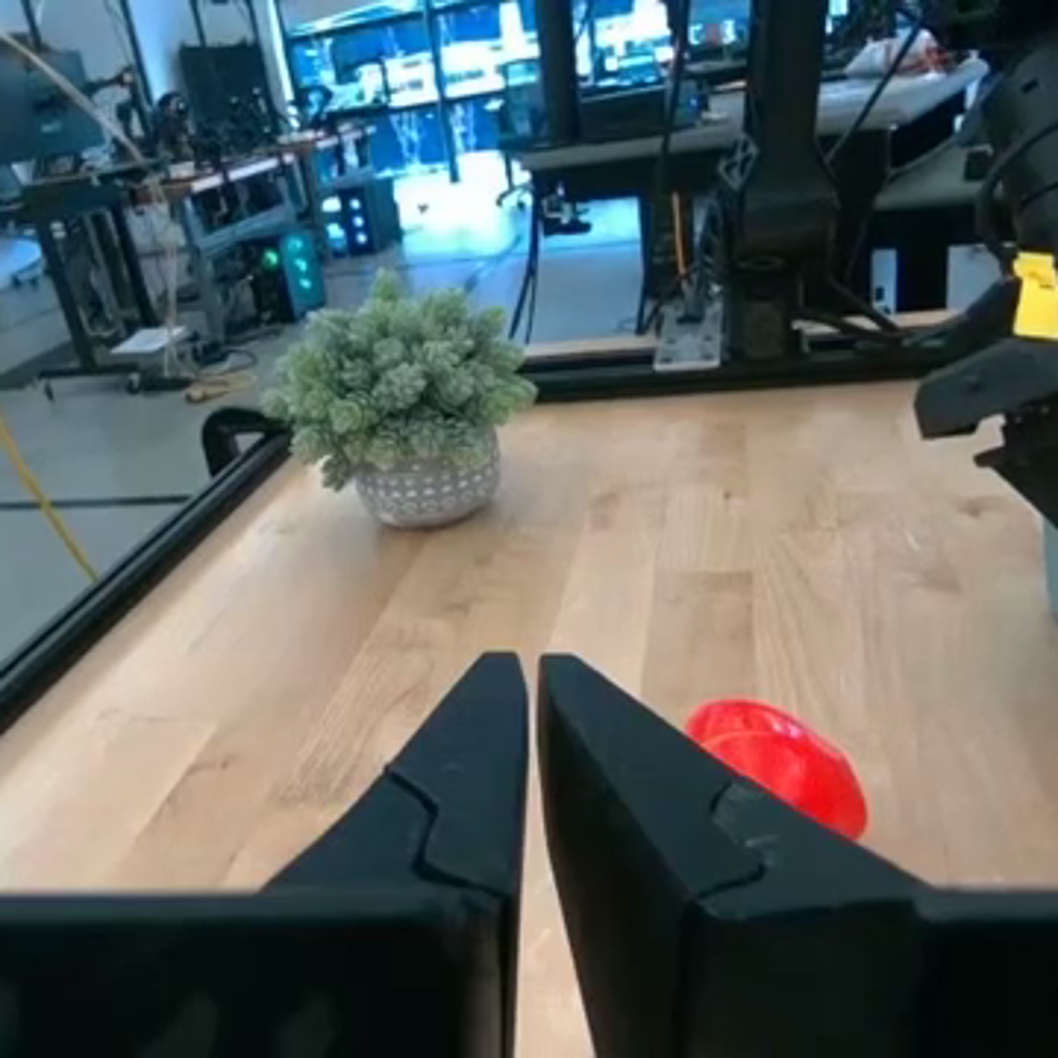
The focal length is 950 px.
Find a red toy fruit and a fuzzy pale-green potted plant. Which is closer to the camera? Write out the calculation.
Red toy fruit: pixel (750, 736), depth ≈ 30.4 cm
Fuzzy pale-green potted plant: pixel (398, 392), depth ≈ 51.8 cm
Compare the depths: 30.4 < 51.8
Answer: red toy fruit
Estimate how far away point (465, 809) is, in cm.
6.9
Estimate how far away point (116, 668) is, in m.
0.502
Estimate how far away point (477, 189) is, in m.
4.966
